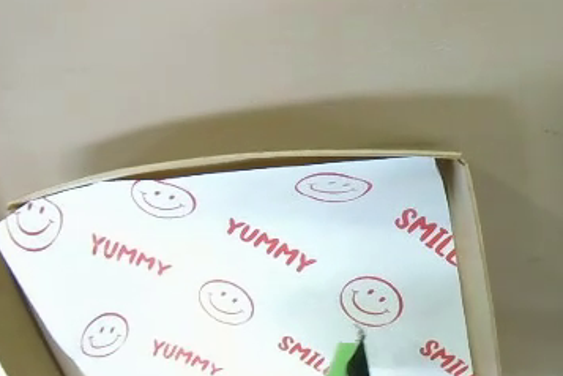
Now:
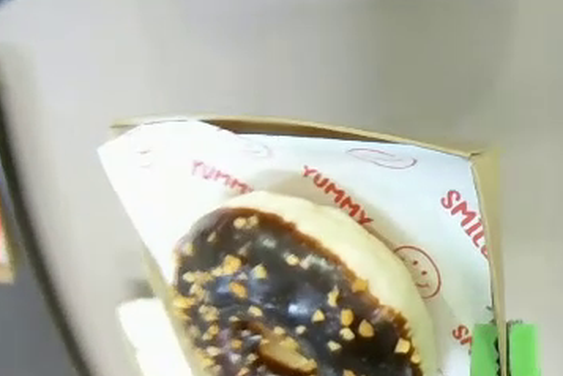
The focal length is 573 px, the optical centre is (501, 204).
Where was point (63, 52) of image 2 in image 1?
out of view
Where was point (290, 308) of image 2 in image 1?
out of view
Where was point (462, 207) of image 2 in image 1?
moved
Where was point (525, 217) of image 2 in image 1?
out of view
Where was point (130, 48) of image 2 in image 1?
out of view
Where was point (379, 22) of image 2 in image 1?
out of view
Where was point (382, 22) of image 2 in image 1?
out of view
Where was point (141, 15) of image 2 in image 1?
out of view
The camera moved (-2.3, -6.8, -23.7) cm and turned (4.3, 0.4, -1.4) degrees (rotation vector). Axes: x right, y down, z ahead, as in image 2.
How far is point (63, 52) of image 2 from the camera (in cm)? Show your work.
Match in image 1: out of view, so can't triangulate
Depth ≈ 31.4 cm
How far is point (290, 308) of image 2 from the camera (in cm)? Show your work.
Match in image 1: out of view, so can't triangulate
Depth ≈ 13.3 cm
